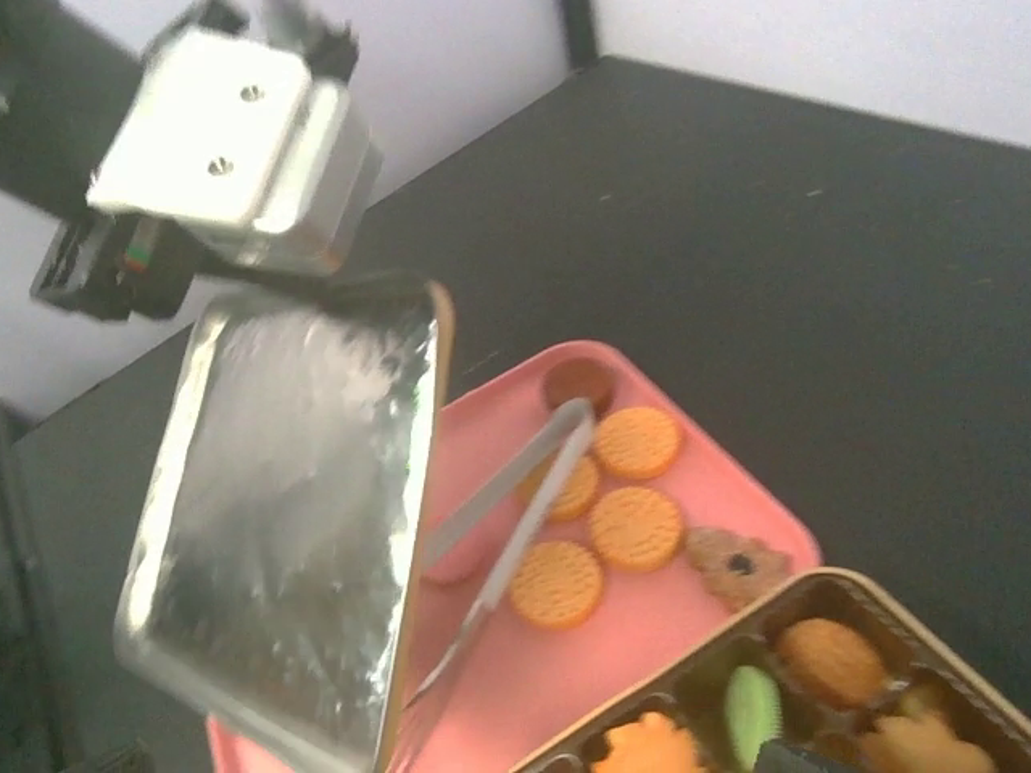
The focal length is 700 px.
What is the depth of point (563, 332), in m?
0.49
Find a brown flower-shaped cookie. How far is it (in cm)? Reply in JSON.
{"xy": [741, 567], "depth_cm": 33.1}
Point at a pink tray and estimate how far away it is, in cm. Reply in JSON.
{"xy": [542, 675], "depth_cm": 33.3}
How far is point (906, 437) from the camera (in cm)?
36.2
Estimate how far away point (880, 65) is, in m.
0.55
